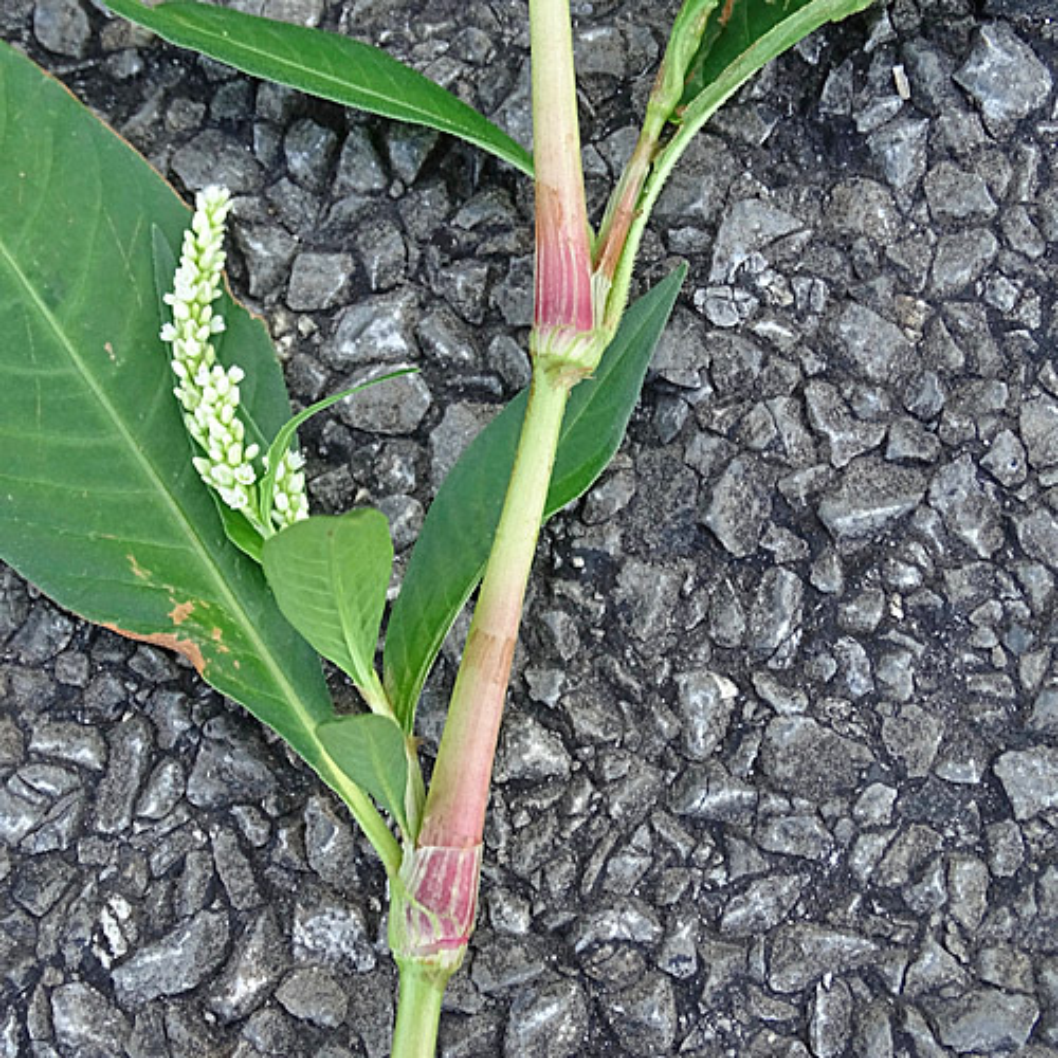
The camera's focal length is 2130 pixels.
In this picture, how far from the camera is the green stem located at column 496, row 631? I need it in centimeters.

22.8

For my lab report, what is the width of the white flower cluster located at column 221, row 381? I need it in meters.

0.007

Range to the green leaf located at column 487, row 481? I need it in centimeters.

23.8

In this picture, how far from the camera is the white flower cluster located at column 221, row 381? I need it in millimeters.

220

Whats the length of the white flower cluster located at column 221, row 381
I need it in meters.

0.036

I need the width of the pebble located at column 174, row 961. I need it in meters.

0.007

